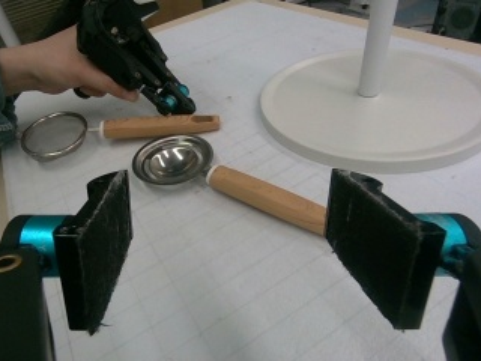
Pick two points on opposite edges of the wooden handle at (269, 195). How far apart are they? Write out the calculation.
Physical size: about 2.1 cm
Edges: (263, 211), (274, 185)
Apparent size = sqrt((274 - 263)^2 + (211 - 185)^2) = 28 px
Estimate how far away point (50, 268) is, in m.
0.07
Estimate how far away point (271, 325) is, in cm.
18.4
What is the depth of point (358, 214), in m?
0.09
